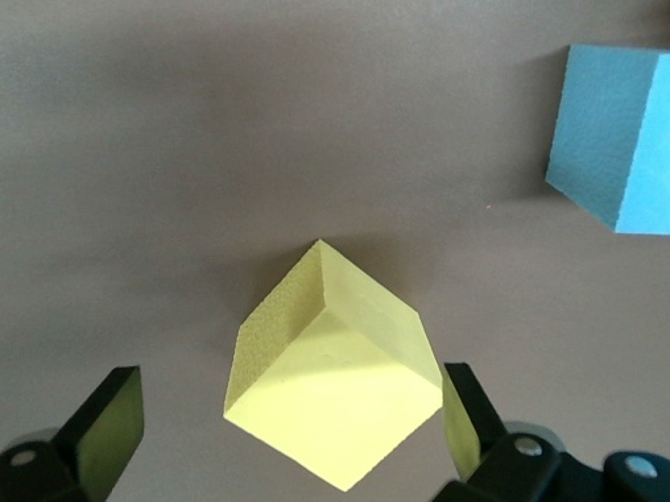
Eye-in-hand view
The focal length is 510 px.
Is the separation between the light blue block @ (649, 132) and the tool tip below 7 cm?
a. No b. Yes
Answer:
a
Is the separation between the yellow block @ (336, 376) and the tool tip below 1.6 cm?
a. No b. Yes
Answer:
a
